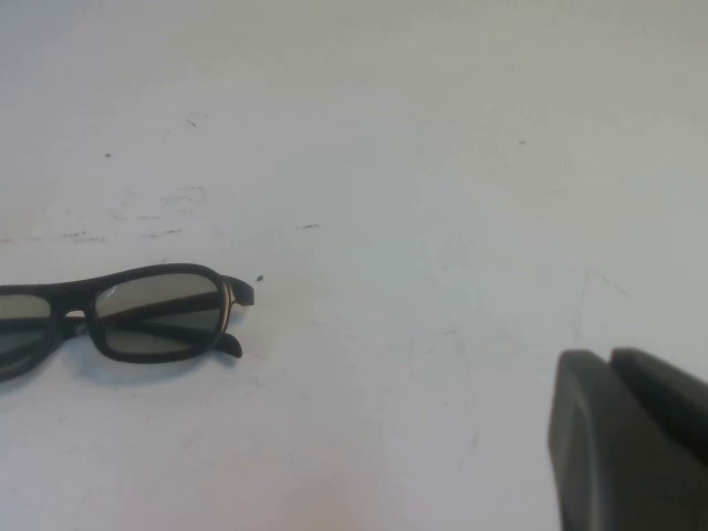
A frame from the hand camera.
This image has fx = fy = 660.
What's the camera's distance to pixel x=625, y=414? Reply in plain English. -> I'd estimate 9.1 centimetres.
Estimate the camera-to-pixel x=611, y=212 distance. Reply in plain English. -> Approximately 38.3 centimetres.
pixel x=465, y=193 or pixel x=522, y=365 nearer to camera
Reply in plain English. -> Pixel x=522, y=365, I think.
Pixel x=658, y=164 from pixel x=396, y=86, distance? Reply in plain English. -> Looks like 19.6 centimetres.
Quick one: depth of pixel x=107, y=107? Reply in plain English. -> I'd say 51.3 centimetres.
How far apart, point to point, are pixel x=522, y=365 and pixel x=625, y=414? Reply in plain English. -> Around 21.8 centimetres, point to point.
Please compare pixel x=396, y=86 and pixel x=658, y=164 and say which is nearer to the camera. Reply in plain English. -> Pixel x=658, y=164 sits closer.
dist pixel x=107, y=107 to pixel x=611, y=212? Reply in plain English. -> I get 36.9 centimetres.
